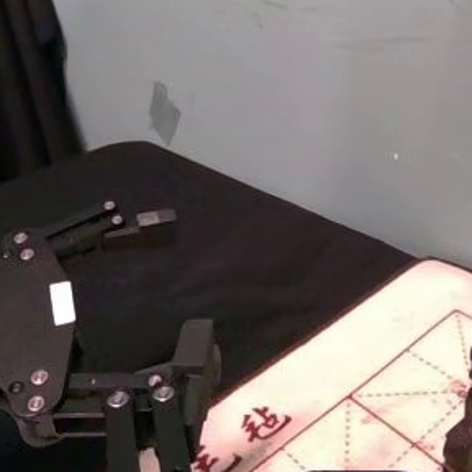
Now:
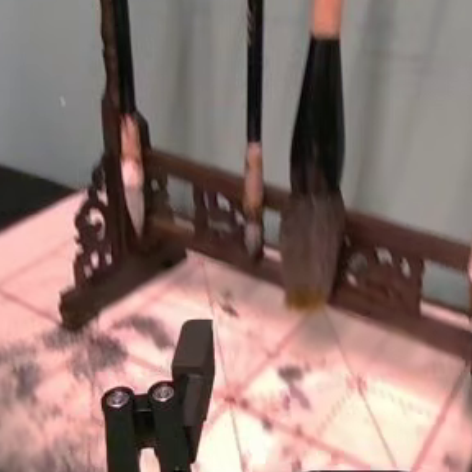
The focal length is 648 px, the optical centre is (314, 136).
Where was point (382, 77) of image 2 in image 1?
out of view
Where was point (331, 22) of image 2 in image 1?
out of view
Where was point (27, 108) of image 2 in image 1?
[351, 159]
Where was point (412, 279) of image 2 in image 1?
out of view
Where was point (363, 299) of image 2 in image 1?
out of view
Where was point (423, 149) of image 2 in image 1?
out of view
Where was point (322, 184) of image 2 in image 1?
out of view
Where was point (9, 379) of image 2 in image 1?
out of view
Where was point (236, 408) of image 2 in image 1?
out of view
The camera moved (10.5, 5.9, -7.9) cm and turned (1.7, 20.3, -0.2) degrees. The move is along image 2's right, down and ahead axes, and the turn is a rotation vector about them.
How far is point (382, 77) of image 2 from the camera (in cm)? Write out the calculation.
Same point in image 1: out of view, so can't triangulate
Estimated depth ≈ 40.8 cm
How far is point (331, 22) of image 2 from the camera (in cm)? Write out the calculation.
Same point in image 1: out of view, so can't triangulate
Estimated depth ≈ 26.9 cm
